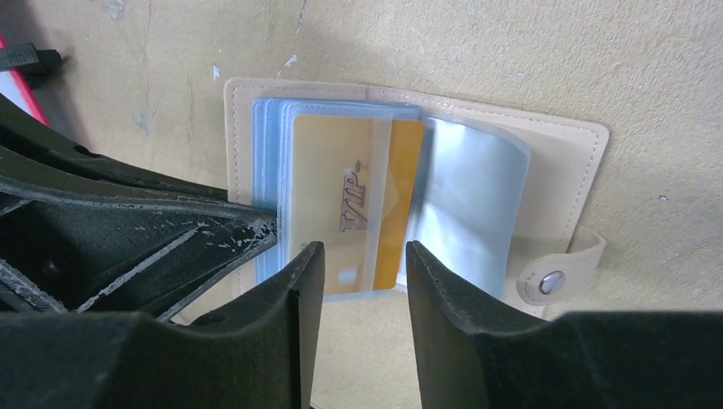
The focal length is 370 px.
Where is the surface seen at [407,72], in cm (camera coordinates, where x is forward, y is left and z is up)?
(16.2, -1.7, 6.1)

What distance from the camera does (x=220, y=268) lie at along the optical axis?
0.152 metres

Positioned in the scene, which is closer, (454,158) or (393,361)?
(454,158)

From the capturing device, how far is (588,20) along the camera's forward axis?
0.421 ft

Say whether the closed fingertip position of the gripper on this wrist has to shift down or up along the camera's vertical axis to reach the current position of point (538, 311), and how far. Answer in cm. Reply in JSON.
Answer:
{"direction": "down", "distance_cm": 3.2}

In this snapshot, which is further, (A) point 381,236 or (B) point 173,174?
(B) point 173,174

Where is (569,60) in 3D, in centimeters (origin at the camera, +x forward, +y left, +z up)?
(13.5, -7.4, 5.5)

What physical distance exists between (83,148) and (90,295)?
0.057m

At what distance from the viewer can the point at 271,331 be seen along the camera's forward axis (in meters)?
0.067

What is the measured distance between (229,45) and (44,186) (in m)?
0.122

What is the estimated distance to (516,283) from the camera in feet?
0.562

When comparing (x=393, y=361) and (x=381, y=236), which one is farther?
(x=393, y=361)

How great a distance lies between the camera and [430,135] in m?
0.165

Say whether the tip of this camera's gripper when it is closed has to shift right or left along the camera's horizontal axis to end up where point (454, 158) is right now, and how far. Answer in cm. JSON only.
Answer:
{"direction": "right", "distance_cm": 3.9}

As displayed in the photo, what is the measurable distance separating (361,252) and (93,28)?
24.0cm

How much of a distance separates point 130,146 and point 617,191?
303mm

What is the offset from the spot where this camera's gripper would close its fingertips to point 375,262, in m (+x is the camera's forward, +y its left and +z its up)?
(0.027, -0.005, -0.009)

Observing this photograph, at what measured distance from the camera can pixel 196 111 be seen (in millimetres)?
228

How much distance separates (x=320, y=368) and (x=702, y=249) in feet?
0.732

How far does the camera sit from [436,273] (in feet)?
0.347

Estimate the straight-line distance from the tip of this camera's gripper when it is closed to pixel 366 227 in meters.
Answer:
0.018

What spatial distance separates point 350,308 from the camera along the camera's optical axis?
0.227m

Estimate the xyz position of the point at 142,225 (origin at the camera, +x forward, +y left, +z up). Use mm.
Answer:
(136, 83, -5)

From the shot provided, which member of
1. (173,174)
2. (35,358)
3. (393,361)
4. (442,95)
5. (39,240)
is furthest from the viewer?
(173,174)

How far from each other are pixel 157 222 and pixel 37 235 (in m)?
0.036

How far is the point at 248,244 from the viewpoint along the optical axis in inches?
6.07

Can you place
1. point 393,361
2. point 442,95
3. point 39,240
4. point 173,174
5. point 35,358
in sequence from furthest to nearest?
point 173,174
point 393,361
point 442,95
point 39,240
point 35,358
